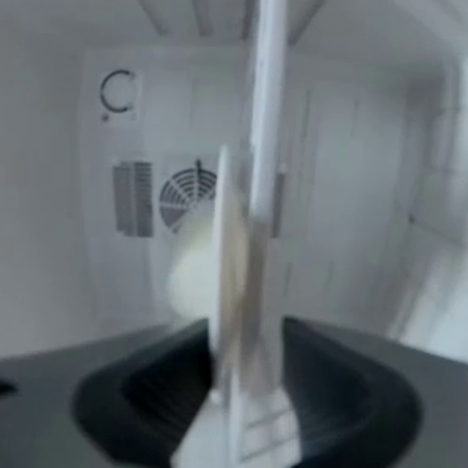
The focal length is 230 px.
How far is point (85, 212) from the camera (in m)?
0.242
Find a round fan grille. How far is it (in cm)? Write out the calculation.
Pixel: (193, 186)
Edge pixels: (160, 217), (208, 171)
Size in the image = √((208 − 160)² + (217 − 171)²) = 66 px
Actual size ≈ 7.2 cm
Depth = focal length × actual size ÷ size in the image = 230 × 7.2 ÷ 66 = 25.1 cm
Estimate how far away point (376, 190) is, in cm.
26.0
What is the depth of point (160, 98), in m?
0.220
